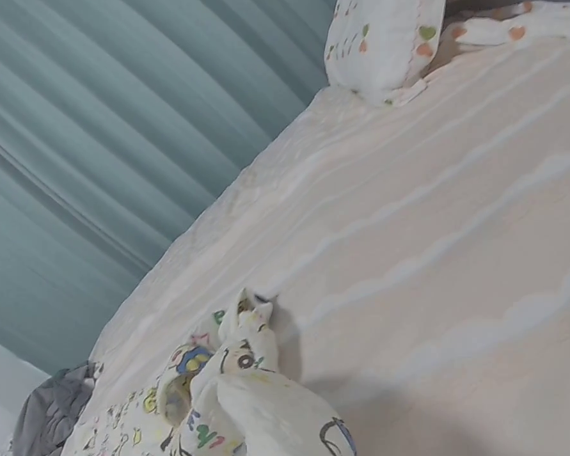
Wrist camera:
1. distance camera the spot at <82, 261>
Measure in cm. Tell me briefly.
Roughly 181.0 cm from the viewpoint.
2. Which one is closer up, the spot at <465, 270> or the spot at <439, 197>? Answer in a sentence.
The spot at <465, 270> sits closer.
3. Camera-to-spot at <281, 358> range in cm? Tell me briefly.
Somewhere near 21.3 cm.
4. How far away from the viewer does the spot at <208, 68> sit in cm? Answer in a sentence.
I'd say 138.8 cm.
